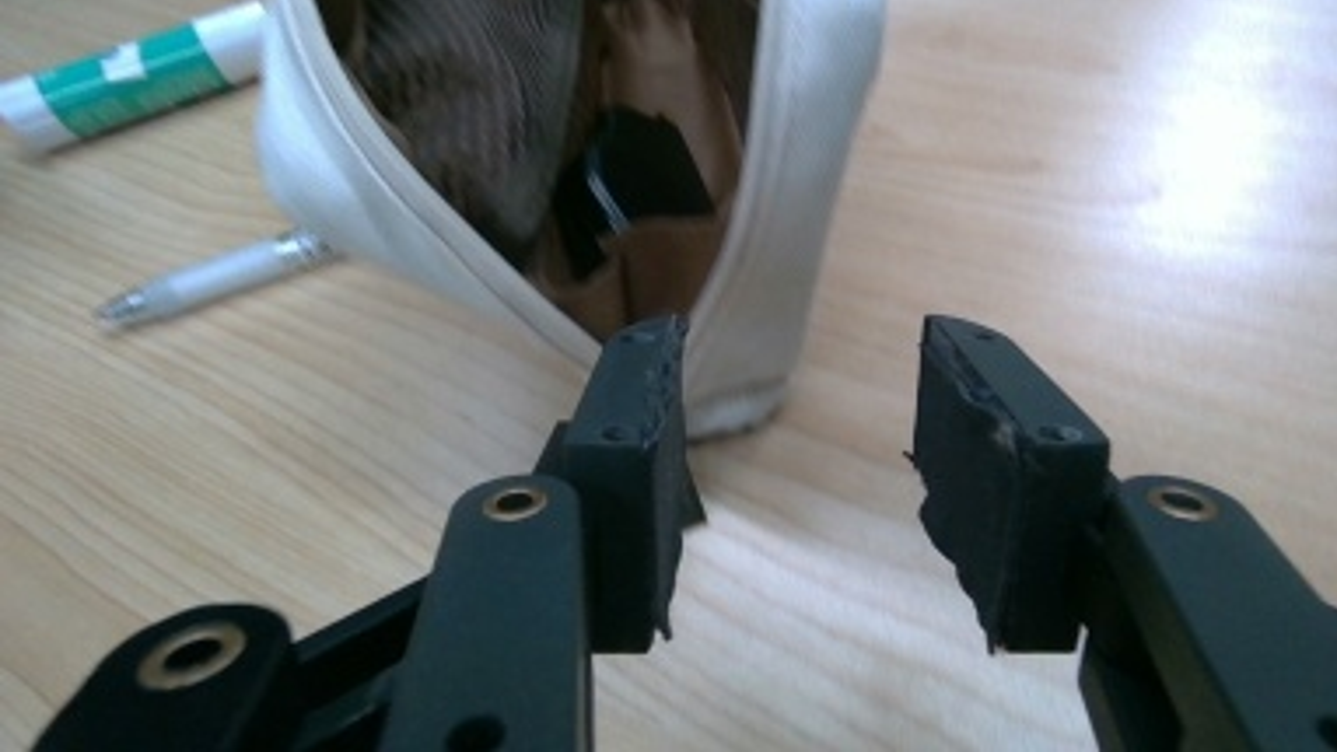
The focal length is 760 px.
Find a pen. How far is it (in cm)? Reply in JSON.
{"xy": [260, 264], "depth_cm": 22.2}
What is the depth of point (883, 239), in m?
0.211
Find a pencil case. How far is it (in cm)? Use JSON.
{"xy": [568, 82], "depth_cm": 18.7}
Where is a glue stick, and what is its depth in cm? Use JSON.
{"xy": [187, 61], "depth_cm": 28.7}
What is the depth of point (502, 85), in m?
0.155
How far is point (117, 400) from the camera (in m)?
0.205
